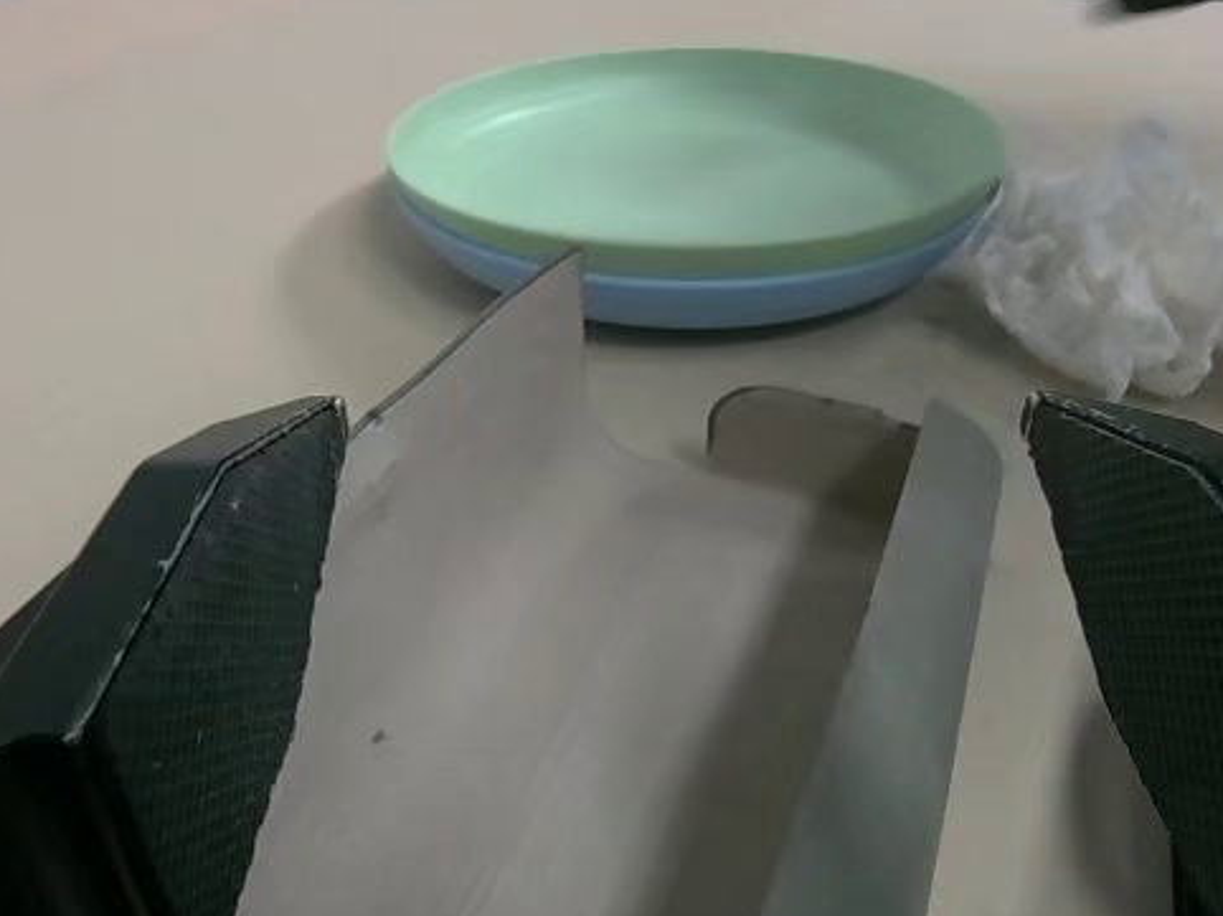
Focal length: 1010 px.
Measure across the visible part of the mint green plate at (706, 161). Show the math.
Physical size ≈ 18.7 cm
Edges: (389, 161), (1003, 161)
Size in the image = 1003 − 389 = 614 px
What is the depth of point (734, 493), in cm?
21.6
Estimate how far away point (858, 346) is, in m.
0.266
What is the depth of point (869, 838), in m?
0.120
